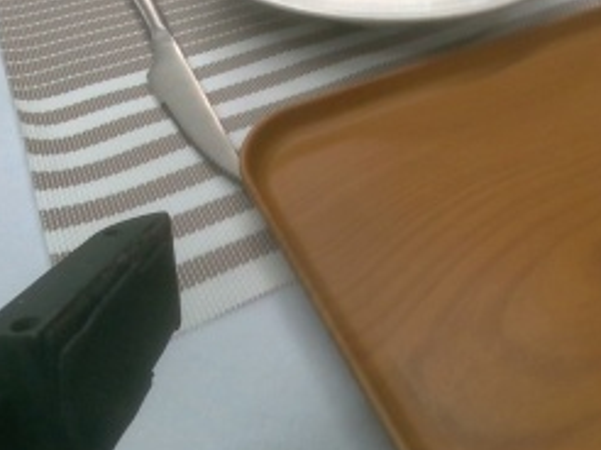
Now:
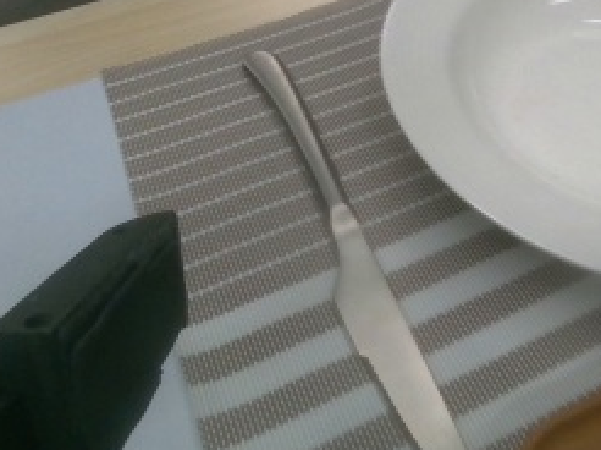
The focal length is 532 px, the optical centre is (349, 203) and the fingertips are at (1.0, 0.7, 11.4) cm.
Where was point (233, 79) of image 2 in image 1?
out of view
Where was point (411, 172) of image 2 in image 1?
[224, 18]
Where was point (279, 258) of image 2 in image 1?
[111, 65]
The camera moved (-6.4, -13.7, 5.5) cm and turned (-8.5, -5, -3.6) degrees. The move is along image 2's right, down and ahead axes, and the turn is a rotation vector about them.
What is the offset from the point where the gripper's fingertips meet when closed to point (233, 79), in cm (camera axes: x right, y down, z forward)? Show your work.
Same point in image 1: out of view, so can't triangulate
Estimated depth ≈ 26.1 cm
Right of the camera = (x − centre x) × depth ÷ focal length = (233 − 349) × 26.1 ÷ 532 = -5.7 cm
Down from the camera = (y − centre y) × depth ÷ focal length = (79 − 203) × 26.1 ÷ 532 = -6.1 cm
Offset = (right, down, depth) − fingertips = (-5.7, -6.1, 26.1) − (1.0, 0.7, 11.4) = (-6.7, -6.8, 14.7) cm
Between the fingers? no
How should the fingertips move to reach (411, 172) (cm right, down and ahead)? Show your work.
Same point in image 1: (224, 18)
Lens distortion: small
Corrected for the turn = (224, 18) rotated by (8.5, 5, 3.6) degrees = (280, -79)
Disparity in y = -79 − 172 = -251 px
Pixels from centre = -79 − 203 = -282 px
Depth = (focal length × move down − pixels from centre × move ahead) ÷ disparity = (532 × (-13.7) − (-282) × 5.5) ÷ (-251) = (-7288.4 − (-1551)) ÷ (-251) = -5737.4 ÷ (-251) = 22.9 cm
Right of the camera = (x − centre x) × depth ÷ focal length = (411 − 349) × 22.9 ÷ 532 = 2.7 cm
Down from the camera = (y − centre y) × depth ÷ focal length = (172 − 203) × 22.9 ÷ 532 = -1.3 cm
Offset = (right, down, depth) − fingertips = (2.7, -1.3, 22.9) − (1.0, 0.7, 11.4) = (1.7, -2.0, 11.5) cm
Between the fingers? no
